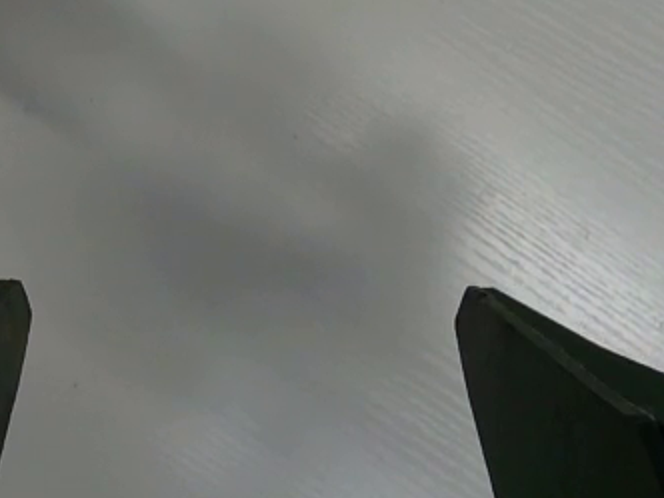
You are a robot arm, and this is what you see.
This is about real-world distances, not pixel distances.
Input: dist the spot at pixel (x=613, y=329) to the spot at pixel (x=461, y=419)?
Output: 6.5cm
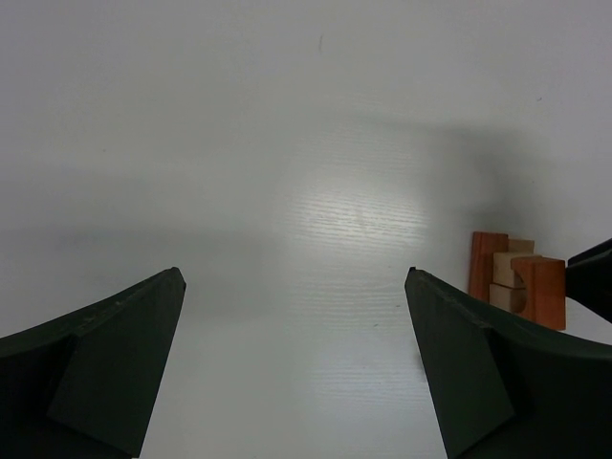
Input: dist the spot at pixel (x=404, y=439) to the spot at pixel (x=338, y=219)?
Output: 23.0cm
